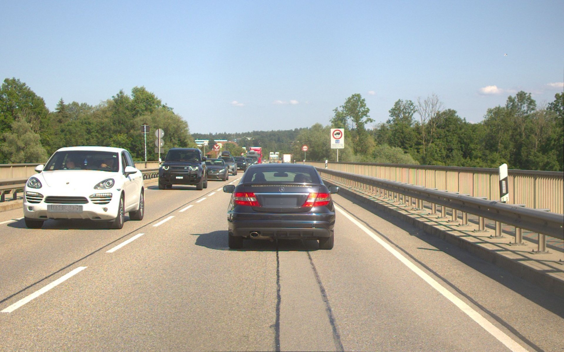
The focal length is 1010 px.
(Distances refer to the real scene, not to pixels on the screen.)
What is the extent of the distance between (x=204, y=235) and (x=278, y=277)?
613cm

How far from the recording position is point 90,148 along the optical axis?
2191 cm

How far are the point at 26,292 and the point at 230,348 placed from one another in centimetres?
368

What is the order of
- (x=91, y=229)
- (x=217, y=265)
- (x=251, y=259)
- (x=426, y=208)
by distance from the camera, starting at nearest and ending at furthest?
1. (x=217, y=265)
2. (x=251, y=259)
3. (x=91, y=229)
4. (x=426, y=208)

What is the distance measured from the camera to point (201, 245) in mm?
16387

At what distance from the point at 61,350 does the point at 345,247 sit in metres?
8.98

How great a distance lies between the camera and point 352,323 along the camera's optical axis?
8.94m

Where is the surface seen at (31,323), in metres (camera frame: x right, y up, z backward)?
(-2.18, -1.32, -8.84)

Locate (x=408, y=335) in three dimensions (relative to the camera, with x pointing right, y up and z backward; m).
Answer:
(1.07, -1.35, -8.36)

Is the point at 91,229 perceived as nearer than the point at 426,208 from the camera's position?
Yes

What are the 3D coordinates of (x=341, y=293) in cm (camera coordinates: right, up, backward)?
(66, -129, -1080)

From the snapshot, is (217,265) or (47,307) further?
(217,265)

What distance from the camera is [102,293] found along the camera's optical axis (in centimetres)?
1076

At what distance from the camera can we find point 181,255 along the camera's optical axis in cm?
1470

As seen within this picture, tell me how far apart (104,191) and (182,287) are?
904cm

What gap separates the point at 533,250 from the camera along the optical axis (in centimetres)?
1402

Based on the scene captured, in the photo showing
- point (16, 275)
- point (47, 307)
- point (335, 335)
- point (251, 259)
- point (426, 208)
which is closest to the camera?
point (335, 335)

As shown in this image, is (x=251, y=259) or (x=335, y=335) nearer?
(x=335, y=335)

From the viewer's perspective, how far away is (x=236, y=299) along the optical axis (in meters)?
10.4

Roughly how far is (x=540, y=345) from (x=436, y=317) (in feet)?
4.26

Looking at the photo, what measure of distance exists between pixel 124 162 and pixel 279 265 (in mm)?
9281

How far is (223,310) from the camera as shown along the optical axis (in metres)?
9.59

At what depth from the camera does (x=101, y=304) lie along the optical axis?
392 inches
